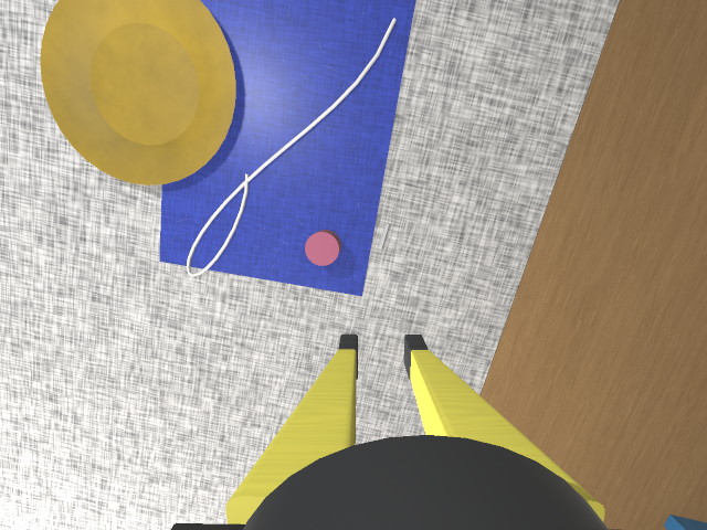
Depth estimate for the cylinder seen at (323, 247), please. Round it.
approximately 15 inches
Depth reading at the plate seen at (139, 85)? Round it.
approximately 15 inches
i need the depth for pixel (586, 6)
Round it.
approximately 14 inches
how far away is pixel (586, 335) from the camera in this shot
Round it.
approximately 53 inches
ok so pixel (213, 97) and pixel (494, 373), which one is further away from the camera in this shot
pixel (494, 373)
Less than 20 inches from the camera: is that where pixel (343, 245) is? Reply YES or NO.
YES
